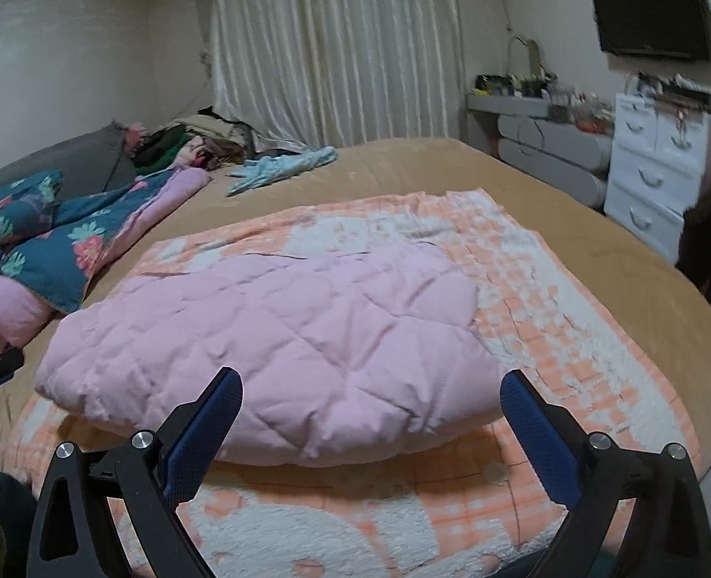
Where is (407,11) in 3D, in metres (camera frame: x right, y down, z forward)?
(0.419, -2.416, 1.981)

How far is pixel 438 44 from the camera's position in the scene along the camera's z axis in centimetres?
215.5

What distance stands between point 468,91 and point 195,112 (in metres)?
2.596

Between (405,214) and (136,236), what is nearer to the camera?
(405,214)

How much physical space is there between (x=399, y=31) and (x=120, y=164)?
247.3cm

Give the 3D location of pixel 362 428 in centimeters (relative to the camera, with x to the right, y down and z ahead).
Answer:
(0.4, 9.7, 20.9)

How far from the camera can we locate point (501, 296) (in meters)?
0.416

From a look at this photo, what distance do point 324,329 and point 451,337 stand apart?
0.113 m

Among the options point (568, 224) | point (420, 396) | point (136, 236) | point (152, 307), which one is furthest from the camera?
point (136, 236)

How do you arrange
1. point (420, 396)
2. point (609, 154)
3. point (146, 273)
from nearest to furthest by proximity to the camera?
point (420, 396), point (146, 273), point (609, 154)

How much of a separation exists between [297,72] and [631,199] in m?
2.618

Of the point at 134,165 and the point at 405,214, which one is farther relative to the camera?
the point at 134,165

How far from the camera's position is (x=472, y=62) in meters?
2.300

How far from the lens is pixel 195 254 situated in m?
0.740

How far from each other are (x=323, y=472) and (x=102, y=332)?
328 millimetres

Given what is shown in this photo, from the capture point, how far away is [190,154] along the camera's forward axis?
6.055 ft

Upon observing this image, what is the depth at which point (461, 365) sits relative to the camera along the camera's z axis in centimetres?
20.7

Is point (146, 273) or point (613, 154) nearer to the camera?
point (146, 273)

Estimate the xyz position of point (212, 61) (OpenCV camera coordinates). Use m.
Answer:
(-1.305, -1.999, 2.103)

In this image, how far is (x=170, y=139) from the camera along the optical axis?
182.1 cm

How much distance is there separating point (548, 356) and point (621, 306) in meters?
0.174

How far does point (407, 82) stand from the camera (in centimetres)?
238.0

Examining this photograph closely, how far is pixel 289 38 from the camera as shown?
6.868 ft
